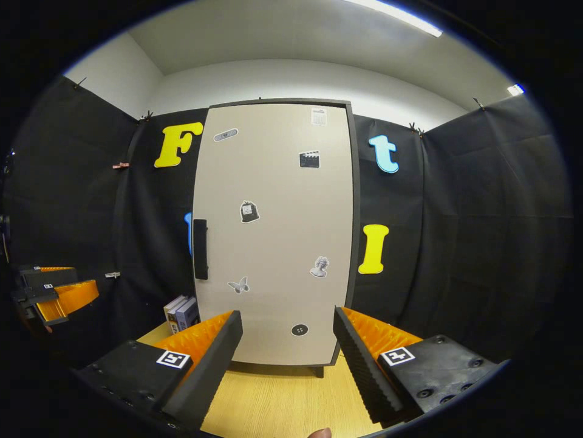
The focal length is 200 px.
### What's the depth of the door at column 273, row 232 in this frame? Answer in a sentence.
The door at column 273, row 232 has a depth from the camera of 415 millimetres.

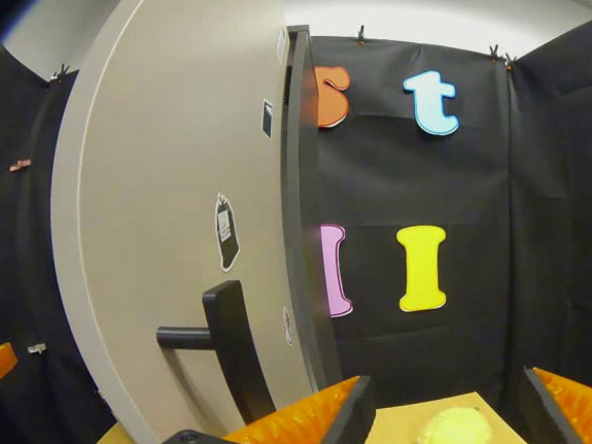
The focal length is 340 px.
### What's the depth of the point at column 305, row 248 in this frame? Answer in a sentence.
The point at column 305, row 248 has a depth from the camera of 410 millimetres.

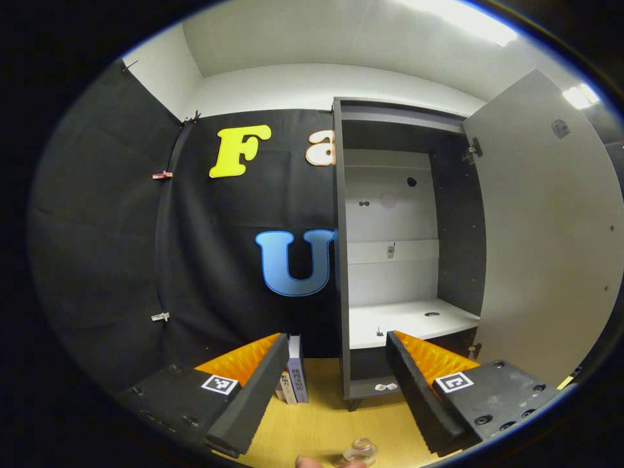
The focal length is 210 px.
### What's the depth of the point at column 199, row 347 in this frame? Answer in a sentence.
The point at column 199, row 347 has a depth from the camera of 782 millimetres.

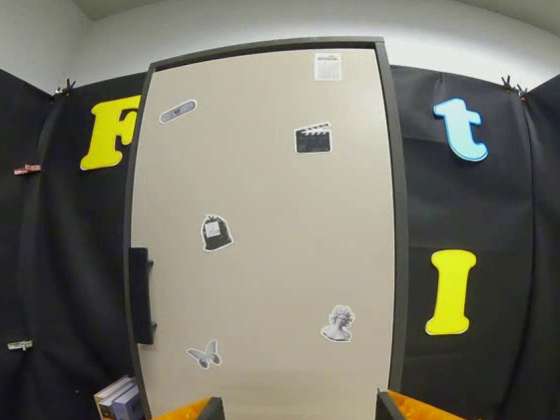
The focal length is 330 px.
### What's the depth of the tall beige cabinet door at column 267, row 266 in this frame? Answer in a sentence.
The tall beige cabinet door at column 267, row 266 has a depth from the camera of 388 millimetres.

